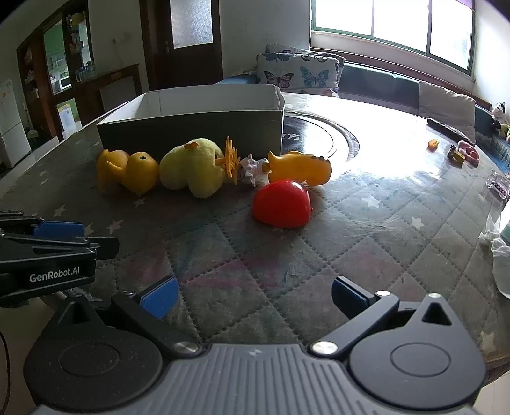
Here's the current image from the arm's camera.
If an object at the centre and the yellow duck toy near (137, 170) were listed from right to left, would the yellow duck toy be listed before or after the centre object? -> after
In a 1x2 grid whose cells are indexed by decreasing x, which cell contains the yellow duck toy, column 0 or column 1? -> column 1
